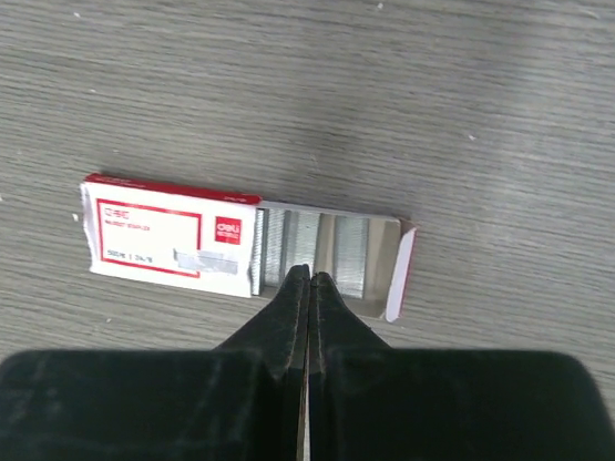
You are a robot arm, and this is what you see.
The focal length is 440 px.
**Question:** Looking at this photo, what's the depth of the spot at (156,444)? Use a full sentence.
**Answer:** By my estimate, the spot at (156,444) is 0.031 meters from the camera.

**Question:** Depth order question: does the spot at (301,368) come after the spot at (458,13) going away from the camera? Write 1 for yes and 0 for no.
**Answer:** 0

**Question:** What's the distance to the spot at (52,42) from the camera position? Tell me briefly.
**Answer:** The scene depth at the spot at (52,42) is 0.159 meters.

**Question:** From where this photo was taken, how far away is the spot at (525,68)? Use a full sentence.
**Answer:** The spot at (525,68) lies at roughly 0.138 meters from the camera.

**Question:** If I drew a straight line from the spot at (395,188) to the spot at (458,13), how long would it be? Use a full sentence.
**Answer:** From the spot at (395,188) to the spot at (458,13) it is 0.061 meters.

